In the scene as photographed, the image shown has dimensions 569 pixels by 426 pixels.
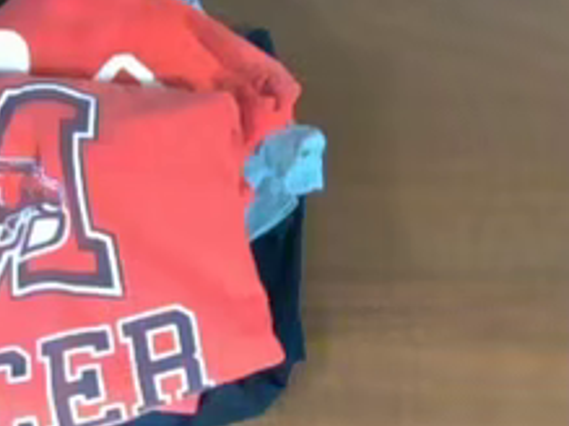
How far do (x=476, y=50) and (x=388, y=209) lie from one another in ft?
0.438

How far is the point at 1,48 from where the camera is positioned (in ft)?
1.446

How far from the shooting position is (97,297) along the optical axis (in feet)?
1.242

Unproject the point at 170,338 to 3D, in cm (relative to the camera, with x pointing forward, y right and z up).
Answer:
(37.5, -5.1, -5.7)

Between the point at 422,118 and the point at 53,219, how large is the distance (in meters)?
0.263

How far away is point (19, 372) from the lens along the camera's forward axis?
0.370m

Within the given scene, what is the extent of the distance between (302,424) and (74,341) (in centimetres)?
15.8

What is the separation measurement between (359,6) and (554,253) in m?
0.214

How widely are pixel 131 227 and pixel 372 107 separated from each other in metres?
0.228

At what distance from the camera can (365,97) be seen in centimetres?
56.1

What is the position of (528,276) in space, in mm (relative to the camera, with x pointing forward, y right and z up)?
(511, 147, -39)

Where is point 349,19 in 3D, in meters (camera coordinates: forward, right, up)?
(0.586, 0.044, 0.131)

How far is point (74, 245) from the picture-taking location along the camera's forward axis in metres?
0.386

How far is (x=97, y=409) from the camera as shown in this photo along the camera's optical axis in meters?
0.369

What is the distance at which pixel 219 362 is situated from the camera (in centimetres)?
37.9

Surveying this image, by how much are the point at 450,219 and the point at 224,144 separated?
0.622 ft

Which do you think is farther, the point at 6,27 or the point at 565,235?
the point at 565,235

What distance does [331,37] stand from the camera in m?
0.580

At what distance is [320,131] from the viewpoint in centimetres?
55.0

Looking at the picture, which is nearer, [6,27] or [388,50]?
[6,27]
